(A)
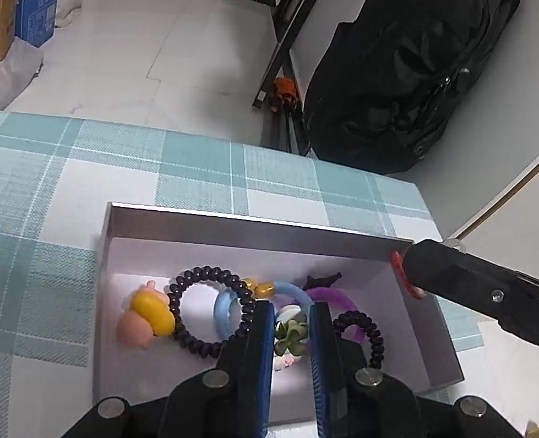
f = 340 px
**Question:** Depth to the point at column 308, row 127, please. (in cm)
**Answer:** 61.4

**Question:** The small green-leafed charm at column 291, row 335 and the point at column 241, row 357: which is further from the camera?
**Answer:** small green-leafed charm at column 291, row 335

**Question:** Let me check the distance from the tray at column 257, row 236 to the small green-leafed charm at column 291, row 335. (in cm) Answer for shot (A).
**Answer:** 6.5

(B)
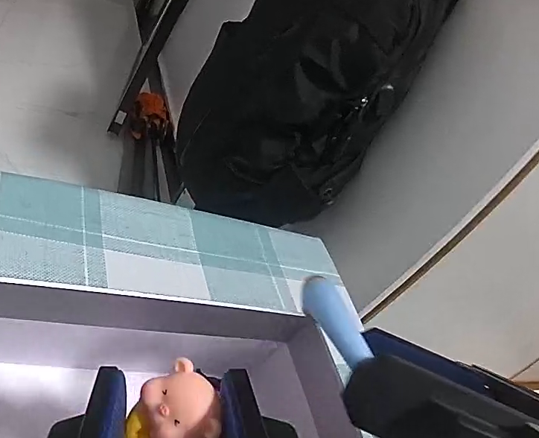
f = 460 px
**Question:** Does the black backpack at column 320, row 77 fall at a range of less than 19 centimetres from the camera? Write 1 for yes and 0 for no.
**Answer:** 0

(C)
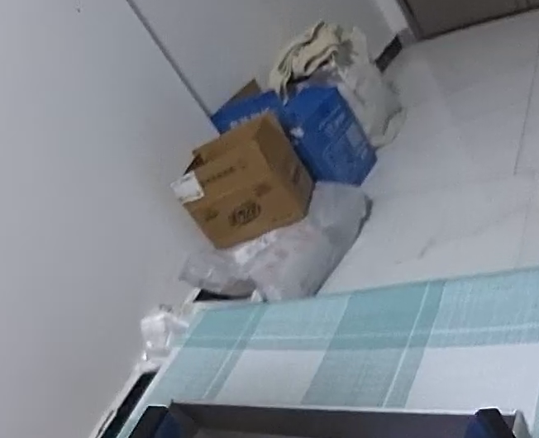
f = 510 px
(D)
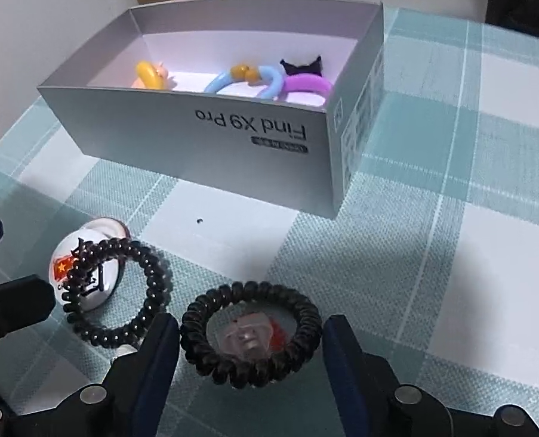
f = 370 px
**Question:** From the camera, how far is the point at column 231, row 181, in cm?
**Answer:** 17.4

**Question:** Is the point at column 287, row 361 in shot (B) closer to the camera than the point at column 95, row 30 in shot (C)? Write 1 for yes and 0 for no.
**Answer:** 1

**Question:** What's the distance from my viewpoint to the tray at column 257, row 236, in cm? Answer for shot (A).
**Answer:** 17.6

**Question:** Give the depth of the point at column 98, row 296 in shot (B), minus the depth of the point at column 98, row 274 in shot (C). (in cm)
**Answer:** -94.3

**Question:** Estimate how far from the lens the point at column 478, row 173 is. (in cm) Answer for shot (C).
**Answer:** 116.7

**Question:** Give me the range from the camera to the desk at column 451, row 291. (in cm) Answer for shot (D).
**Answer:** 13.4

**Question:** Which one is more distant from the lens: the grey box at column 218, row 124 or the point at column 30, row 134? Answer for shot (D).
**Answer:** point at column 30, row 134

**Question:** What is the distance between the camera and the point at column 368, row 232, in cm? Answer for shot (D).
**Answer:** 15.7

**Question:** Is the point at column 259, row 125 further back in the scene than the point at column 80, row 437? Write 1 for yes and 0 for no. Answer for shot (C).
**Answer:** 1

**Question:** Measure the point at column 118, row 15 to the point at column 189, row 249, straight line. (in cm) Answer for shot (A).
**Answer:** 157.1

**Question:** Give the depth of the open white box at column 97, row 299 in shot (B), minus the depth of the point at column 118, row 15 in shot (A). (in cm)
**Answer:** -107.2

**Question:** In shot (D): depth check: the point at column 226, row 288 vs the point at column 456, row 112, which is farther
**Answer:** point at column 456, row 112

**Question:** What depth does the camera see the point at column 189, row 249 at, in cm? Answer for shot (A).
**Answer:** 17.6

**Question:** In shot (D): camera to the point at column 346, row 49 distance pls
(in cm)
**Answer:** 19.0

